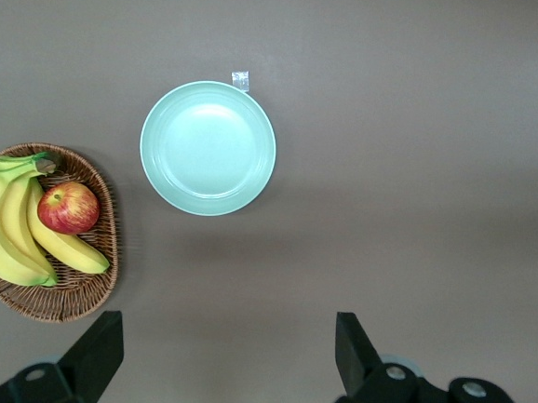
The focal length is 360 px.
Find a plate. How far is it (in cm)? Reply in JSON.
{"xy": [208, 138], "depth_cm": 54.7}
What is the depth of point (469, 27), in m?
0.535
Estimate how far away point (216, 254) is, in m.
0.584
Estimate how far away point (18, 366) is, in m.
0.611
